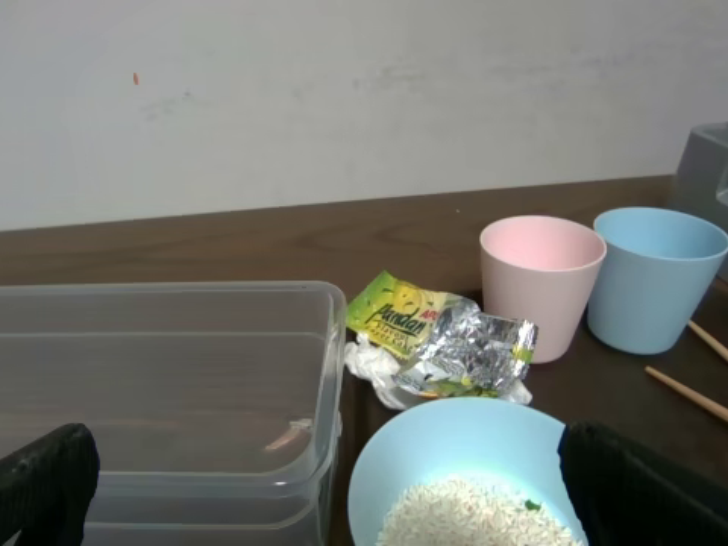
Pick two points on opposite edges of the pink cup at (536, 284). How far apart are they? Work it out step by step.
Actual size ≈ 7.0 cm
Edge pixels: (481, 261), (586, 306)
Size in pixels = √((586 - 481)² + (306 - 261)²) = 114 px
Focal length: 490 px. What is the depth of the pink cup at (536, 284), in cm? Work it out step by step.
Distance from the camera = focal length × actual size / size in pixels = 490 × 7.0 / 114 = 30.1 cm
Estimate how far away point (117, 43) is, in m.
0.52
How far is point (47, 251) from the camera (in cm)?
56.0
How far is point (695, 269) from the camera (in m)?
0.29
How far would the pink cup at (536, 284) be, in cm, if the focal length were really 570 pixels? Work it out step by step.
Distance from the camera = focal length × actual size / size in pixels = 570 × 7.0 / 114 = 35.0 cm
